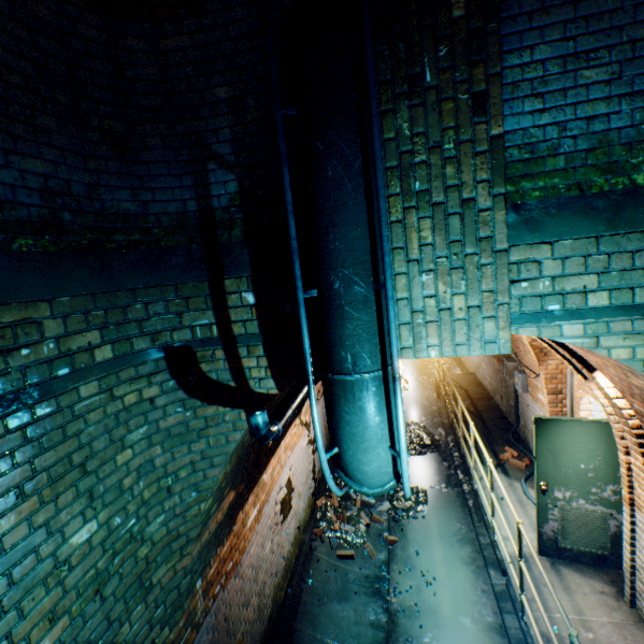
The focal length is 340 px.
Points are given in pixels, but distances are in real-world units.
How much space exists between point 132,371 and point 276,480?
3398 mm

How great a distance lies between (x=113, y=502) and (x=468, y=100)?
346cm

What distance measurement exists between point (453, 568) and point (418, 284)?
614 centimetres

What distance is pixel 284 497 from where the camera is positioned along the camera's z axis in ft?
17.4

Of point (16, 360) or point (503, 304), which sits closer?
point (16, 360)

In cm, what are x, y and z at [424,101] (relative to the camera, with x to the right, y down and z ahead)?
(64, -138, 212)

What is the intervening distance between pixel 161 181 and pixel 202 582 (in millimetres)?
3481

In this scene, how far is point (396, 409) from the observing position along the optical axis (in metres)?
1.96

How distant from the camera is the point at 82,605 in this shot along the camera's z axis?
2.10m

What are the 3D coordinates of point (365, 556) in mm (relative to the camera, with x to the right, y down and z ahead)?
(792, 4278, 6377)

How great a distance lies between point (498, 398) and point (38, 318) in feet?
34.3

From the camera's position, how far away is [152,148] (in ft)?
8.24

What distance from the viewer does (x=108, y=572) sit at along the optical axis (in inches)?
90.0

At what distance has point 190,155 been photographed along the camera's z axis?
2.56m

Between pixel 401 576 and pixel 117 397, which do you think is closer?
pixel 117 397

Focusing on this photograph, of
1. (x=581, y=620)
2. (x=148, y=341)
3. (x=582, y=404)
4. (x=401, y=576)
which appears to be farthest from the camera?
(x=401, y=576)

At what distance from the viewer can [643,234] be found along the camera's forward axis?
6.98ft

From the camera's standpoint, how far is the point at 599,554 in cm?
471

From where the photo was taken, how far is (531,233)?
7.31ft

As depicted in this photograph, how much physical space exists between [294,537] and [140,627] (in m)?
3.70

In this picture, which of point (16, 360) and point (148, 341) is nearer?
point (16, 360)

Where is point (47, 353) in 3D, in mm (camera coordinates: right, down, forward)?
(-1575, 177, 1992)

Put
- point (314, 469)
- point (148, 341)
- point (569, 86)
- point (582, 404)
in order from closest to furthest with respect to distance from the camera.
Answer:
point (569, 86), point (148, 341), point (582, 404), point (314, 469)
